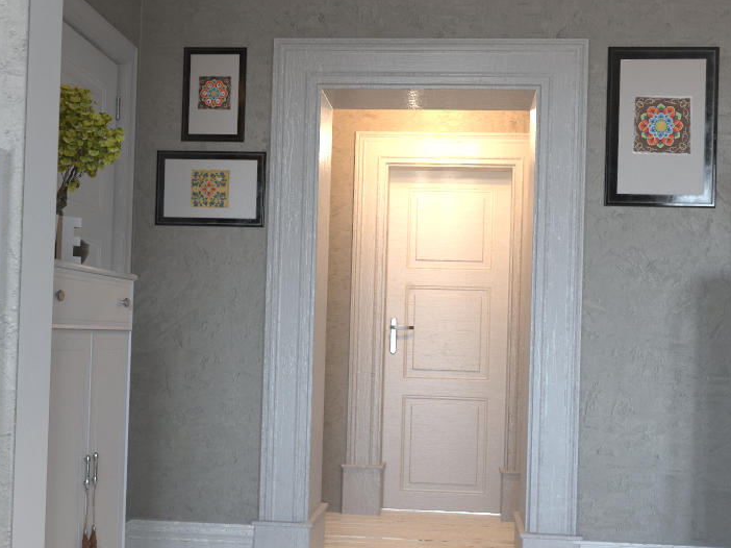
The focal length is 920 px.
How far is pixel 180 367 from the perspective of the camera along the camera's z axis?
405cm

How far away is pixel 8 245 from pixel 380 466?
390cm

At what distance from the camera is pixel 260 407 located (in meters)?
4.00

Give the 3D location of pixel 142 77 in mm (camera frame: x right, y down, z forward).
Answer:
(-989, -867, 4156)

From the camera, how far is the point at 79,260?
8.69 feet

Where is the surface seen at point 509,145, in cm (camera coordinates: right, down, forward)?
(90, -80, 577)

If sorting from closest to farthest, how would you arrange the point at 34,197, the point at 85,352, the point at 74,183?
1. the point at 34,197
2. the point at 85,352
3. the point at 74,183

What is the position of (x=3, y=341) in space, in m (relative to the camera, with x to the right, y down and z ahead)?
(-0.81, 0.15, 2.08)

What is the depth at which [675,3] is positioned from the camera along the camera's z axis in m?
3.94

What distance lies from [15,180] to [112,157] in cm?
74

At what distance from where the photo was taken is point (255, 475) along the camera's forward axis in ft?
13.1

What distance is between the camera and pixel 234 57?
4112 mm

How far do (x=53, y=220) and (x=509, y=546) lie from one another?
3468 mm

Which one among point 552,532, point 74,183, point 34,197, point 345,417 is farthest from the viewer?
point 345,417

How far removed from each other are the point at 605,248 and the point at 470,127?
210cm

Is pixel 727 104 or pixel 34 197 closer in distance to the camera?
pixel 34 197

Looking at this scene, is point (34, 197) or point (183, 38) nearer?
point (34, 197)

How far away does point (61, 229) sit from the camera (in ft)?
8.57

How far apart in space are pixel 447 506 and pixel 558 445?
2.15m

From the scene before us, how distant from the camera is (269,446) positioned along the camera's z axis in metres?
3.96

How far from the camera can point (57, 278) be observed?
2371mm

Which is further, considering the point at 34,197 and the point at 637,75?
the point at 637,75

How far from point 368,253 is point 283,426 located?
2.04 meters
